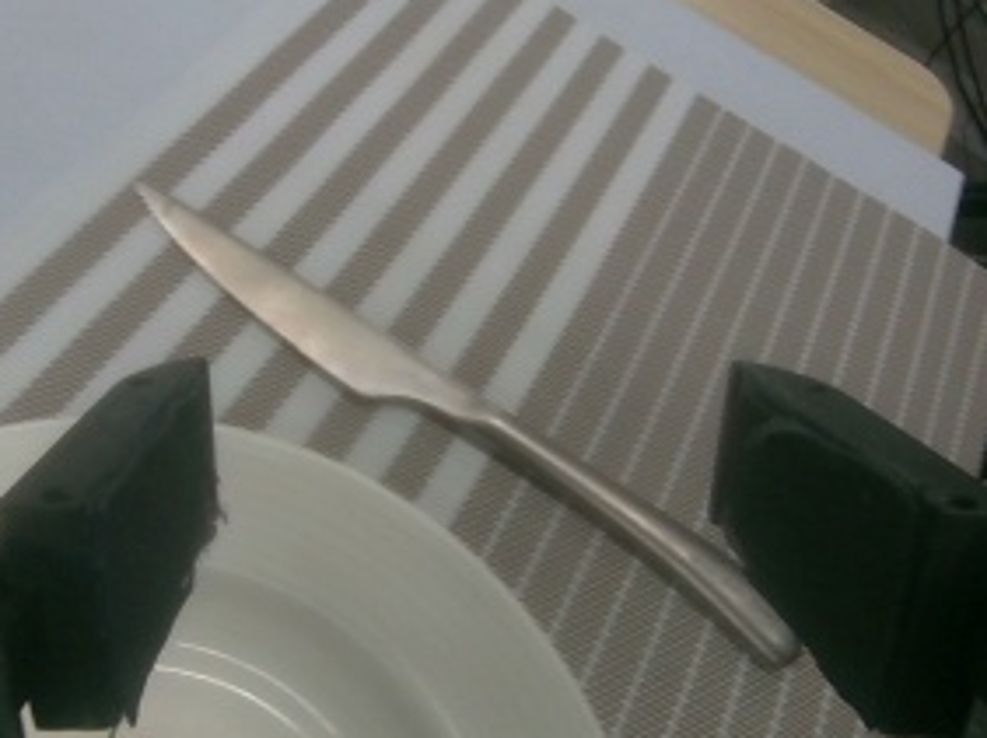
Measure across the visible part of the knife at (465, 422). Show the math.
Actual size ≈ 22.4 cm
Edges: (151, 211), (796, 644)
Size in the image = √((796 − 151)² + (644 − 211)²) = 777 px
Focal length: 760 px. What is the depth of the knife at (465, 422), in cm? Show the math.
Distance from the camera = focal length × actual size / size in the image = 760 × 22.4 / 777 = 21.9 cm
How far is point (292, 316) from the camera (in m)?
0.227
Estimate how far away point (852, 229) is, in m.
0.295
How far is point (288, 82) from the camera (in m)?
0.266
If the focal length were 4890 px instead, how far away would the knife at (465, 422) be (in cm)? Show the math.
Distance from the camera = focal length × actual size / size in the image = 4890 × 22.4 / 777 = 141.0 cm
